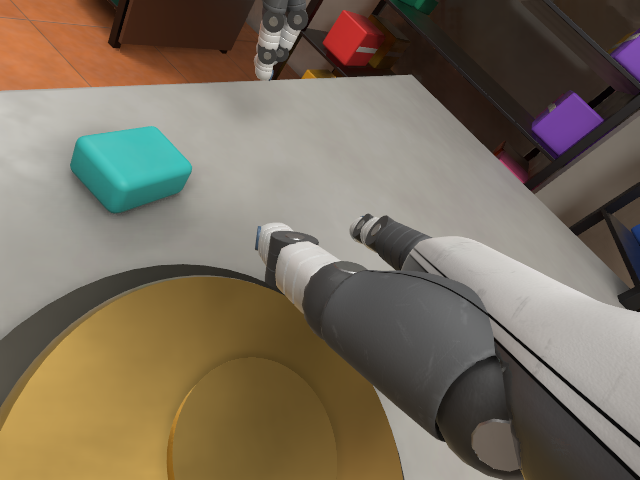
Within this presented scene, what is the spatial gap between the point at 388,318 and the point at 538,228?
45.90 inches

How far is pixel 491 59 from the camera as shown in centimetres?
258.9

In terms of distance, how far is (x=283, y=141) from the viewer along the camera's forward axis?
56.1cm

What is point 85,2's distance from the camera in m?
2.103

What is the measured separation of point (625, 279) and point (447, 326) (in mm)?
3350

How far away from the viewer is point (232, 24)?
2.479 metres

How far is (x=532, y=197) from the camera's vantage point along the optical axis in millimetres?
1315

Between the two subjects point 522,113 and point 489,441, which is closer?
point 489,441

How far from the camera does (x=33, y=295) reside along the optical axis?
24.9cm

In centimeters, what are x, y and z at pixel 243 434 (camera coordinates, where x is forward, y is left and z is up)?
(21.8, 4.3, -11.1)

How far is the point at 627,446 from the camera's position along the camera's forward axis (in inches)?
2.49

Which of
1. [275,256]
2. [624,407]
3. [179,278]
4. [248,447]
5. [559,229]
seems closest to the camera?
[624,407]

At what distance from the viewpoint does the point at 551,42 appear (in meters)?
2.410

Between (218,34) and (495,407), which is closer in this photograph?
(495,407)

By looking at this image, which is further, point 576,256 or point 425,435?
point 576,256

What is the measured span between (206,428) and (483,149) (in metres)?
1.353

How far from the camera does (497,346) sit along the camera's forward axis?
9.4cm

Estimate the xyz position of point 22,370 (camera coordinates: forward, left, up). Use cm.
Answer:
(21.4, 16.6, -7.3)

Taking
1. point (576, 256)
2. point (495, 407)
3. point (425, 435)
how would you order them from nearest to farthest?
point (495, 407)
point (425, 435)
point (576, 256)

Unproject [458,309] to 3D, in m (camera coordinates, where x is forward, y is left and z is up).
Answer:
(0.104, -0.038, -0.019)

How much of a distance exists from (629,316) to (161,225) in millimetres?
335

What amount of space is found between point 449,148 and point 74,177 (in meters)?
0.968

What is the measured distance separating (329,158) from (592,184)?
269.0cm
